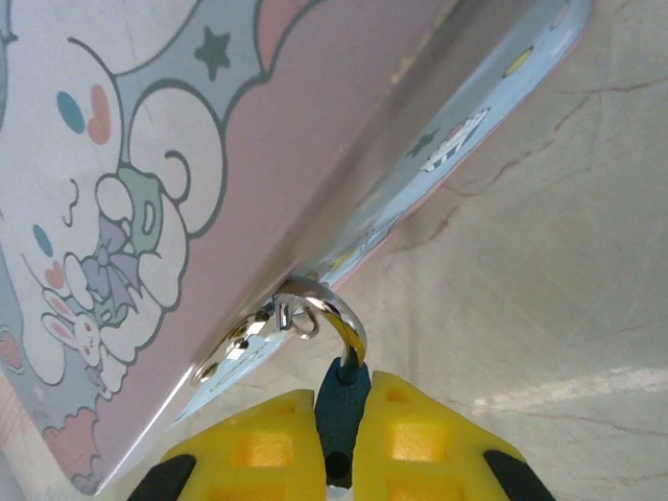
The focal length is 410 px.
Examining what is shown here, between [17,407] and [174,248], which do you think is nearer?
[174,248]

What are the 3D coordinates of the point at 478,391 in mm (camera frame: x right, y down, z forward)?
(45, 42, 124)

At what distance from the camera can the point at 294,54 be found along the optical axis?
46mm

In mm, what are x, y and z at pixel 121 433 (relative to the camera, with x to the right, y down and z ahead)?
(-49, 43, 95)

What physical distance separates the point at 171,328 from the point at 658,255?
0.338 ft

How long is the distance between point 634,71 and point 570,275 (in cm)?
4.6

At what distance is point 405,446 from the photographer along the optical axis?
71 mm

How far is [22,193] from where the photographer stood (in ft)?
0.281

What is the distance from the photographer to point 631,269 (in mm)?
94

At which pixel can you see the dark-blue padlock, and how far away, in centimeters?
(342, 402), 8.0 centimeters

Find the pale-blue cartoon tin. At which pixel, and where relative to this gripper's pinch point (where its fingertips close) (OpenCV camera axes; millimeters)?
(157,157), offset (-27, -49, -32)

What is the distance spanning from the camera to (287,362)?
0.168 meters

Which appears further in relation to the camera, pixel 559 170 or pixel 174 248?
pixel 559 170

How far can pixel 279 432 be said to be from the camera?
0.231ft

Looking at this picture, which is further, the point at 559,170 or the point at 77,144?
the point at 559,170

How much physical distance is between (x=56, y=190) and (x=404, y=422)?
0.077m

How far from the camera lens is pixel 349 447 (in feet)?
0.225

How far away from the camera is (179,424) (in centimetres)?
23.6
